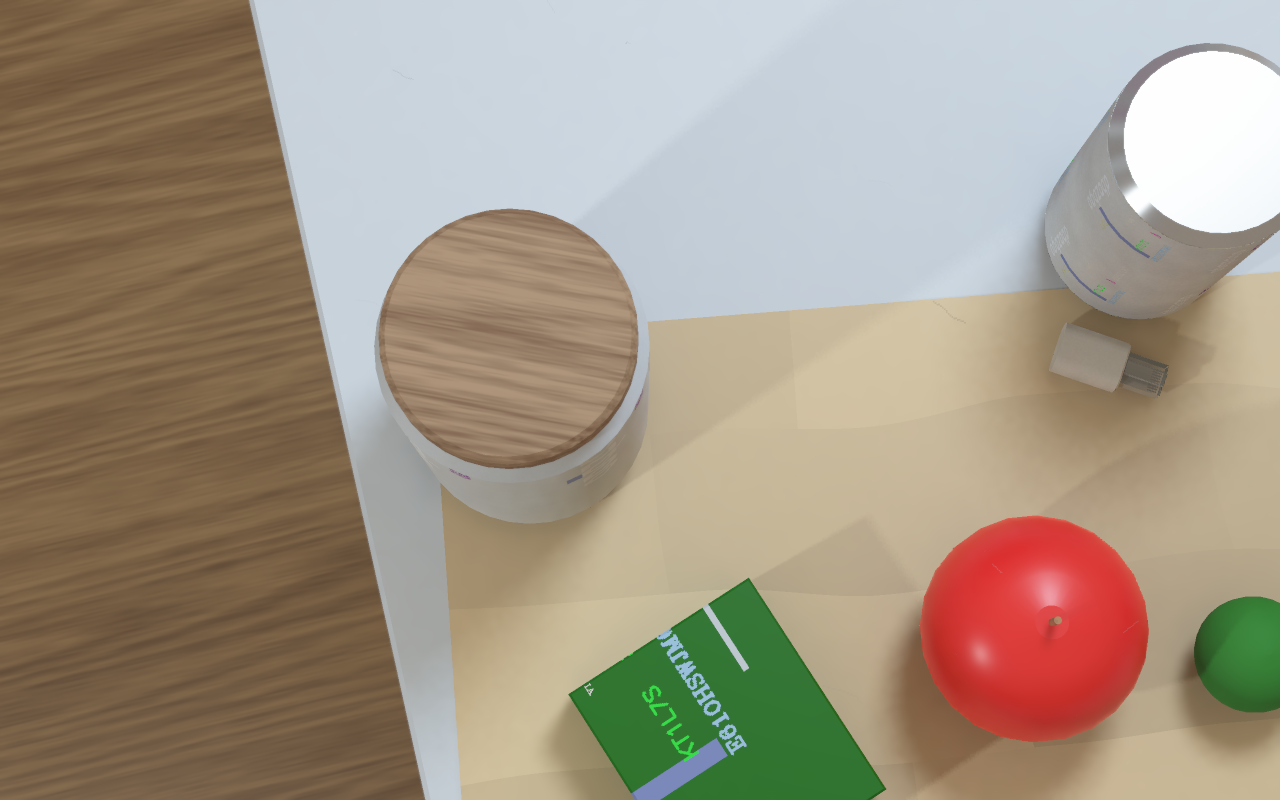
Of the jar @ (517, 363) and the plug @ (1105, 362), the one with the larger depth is the plug.
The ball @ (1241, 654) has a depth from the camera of 30.0 inches.
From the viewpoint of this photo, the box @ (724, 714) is 30.2 inches away.
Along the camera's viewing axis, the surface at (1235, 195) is 27.6 inches out.
